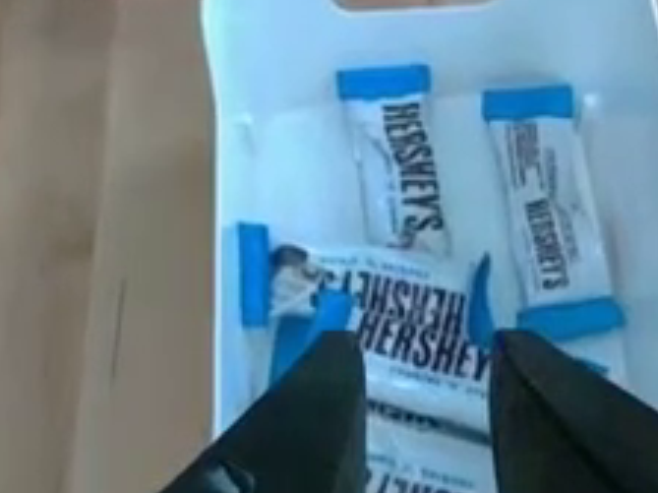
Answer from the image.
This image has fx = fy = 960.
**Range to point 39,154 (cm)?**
~36.3 centimeters

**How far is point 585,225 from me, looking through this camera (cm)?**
~32.4 centimeters

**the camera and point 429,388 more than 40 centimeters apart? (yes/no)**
no

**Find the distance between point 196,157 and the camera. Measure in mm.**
~360 millimeters

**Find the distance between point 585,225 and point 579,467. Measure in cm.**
~25.6 centimeters

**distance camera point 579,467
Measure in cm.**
~7.8 centimeters

